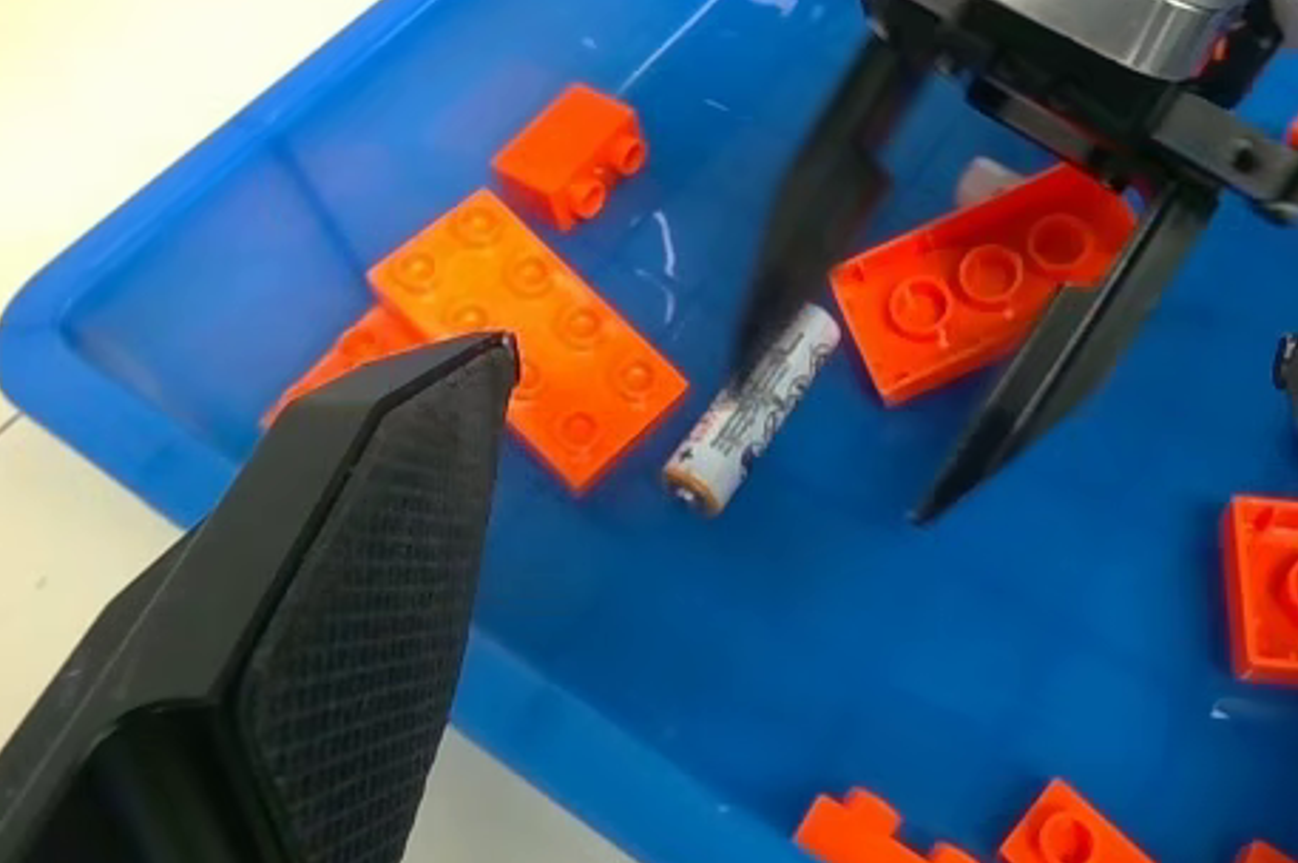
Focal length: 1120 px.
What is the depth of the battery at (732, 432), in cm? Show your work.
True span ≈ 4.6 cm
Edges: (684, 501), (820, 308)
Apparent span = sqrt((820 - 684)^2 + (501 - 308)^2) = 236 px
Distance from the camera = focal length * true span / apparent span = 1120 * 4.6 / 236 = 21.8 cm
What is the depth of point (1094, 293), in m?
0.176
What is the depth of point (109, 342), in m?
0.181
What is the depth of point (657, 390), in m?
0.218
